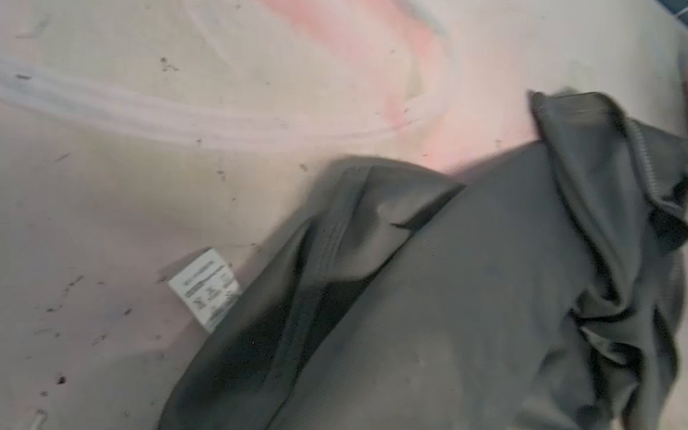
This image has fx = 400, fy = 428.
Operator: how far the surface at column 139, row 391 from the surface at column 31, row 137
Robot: 9.7 centimetres.
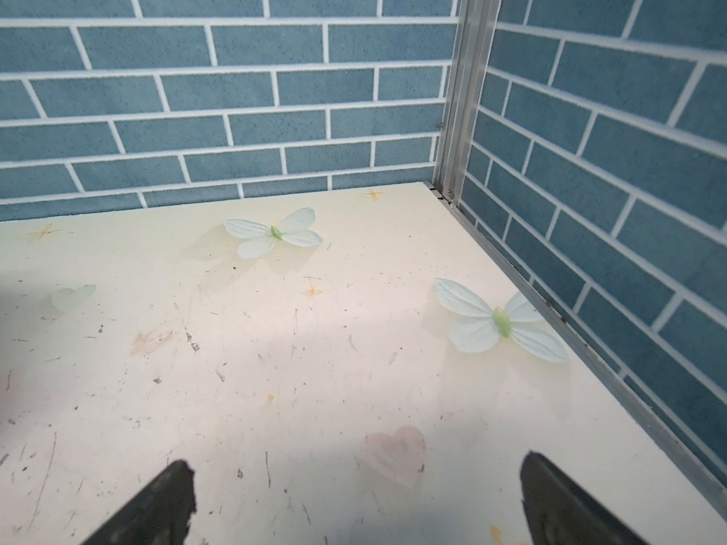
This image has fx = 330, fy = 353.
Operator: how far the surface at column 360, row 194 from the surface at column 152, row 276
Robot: 25.8 centimetres.
